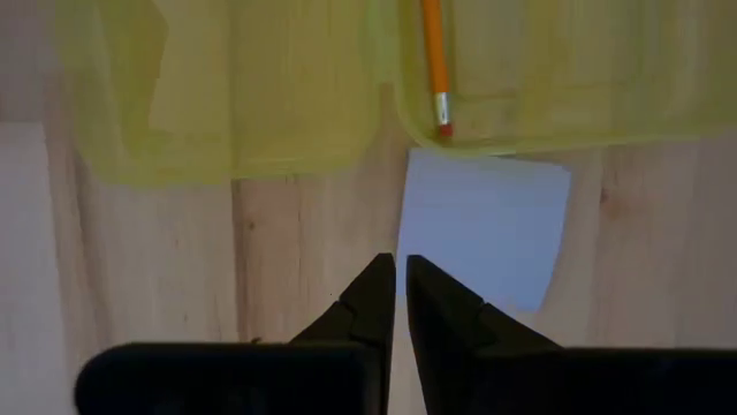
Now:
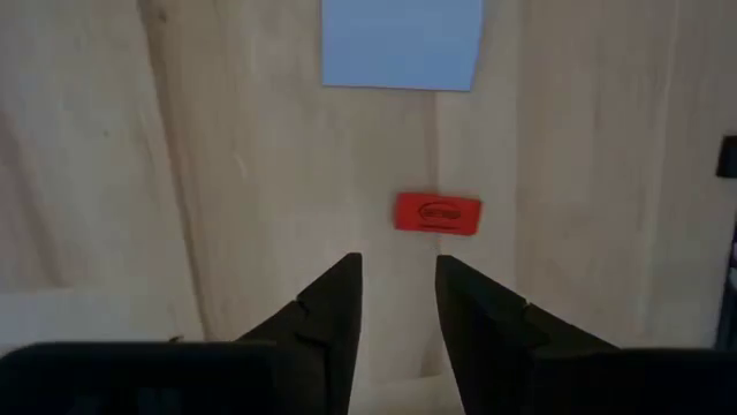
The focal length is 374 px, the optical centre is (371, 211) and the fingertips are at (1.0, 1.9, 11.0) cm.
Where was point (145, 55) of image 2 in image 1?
[232, 252]
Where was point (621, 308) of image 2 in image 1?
out of view
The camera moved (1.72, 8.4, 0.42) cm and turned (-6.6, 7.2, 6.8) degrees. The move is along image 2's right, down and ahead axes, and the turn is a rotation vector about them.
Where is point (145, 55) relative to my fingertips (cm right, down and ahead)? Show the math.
Same point in image 1: (232, 252)
Lens distortion: small
Corrected for the turn = (232, 252) rotated by (6.6, -7.2, -6.8) degrees = (181, 230)
Disparity in y = 230 − 55 = 175 px
Pixels from centre = 230 − 211 = 19 px
Depth = (focal length × move down − pixels from centre × move ahead) ÷ disparity = (374 × 8.4 − 19 × 0.42) ÷ 175 = (3141.6 − 7.98) ÷ 175 = 3133.62 ÷ 175 = 17.9 cm
Right of the camera = (x − centre x) × depth ÷ focal length = (145 − 371) × 17.9 ÷ 374 = -10.8 cm
Down from the camera = (y − centre y) × depth ÷ focal length = (55 − 211) × 17.9 ÷ 374 = -7.5 cm
Offset = (right, down, depth) − fingertips = (-10.8, -7.5, 17.9) − (1.0, 1.9, 11.0) = (-11.8, -9.4, 6.9) cm
Is that point where the fingertips would close? no
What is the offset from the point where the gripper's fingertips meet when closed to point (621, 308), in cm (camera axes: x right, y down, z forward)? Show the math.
Same point in image 1: out of view, so can't triangulate
Depth by eye ≈ 23.9 cm
Right of the camera ≈ 16.2 cm
Down from the camera ≈ 6.3 cm
Offset = (right, down, depth) − fingertips = (16.2, 6.3, 23.9) − (1.0, 1.9, 11.0) = (15.2, 4.4, 12.9) cm
Is that point where the fingertips would close? no
